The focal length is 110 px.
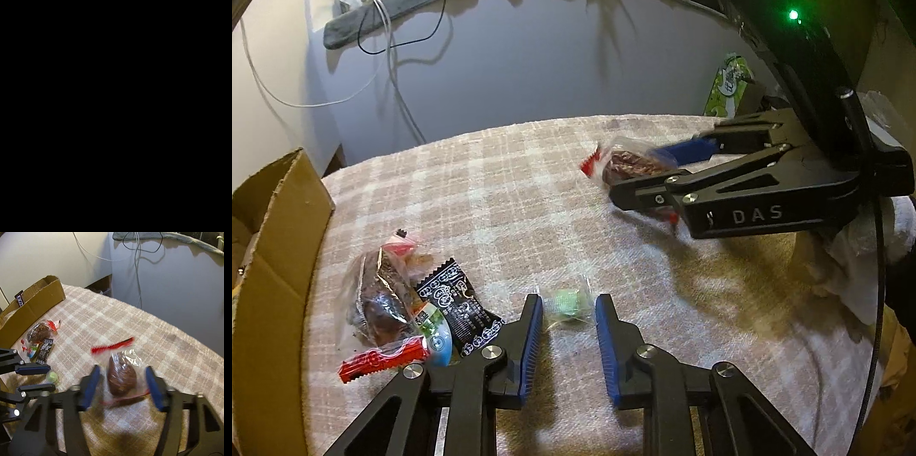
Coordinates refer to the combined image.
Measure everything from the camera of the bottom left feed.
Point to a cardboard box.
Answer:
[29,309]

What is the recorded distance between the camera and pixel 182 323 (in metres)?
0.521

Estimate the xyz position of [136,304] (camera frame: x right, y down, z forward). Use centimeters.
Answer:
(16.8, -27.5, 68.5)

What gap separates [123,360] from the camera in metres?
0.110

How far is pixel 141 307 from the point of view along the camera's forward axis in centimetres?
67.7

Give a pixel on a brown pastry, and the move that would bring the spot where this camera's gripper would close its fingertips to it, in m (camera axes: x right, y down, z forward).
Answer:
[121, 376], offset (-0.003, -0.001, -0.027)

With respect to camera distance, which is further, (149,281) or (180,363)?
(149,281)

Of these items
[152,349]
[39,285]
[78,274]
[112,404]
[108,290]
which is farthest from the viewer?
[108,290]

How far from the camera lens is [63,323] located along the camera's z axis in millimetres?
200

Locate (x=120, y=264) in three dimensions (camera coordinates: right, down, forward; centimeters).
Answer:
(3.9, -49.3, 52.0)

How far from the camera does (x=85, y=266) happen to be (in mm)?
452

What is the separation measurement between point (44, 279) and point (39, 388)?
382 millimetres

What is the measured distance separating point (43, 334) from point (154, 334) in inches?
7.77

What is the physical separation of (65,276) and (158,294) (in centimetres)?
51.3

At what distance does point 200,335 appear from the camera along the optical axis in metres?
0.471

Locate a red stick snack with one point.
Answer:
[113,347]

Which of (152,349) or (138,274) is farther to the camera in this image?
(138,274)

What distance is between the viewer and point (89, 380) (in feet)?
0.288

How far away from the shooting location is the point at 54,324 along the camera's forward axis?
0.194 meters
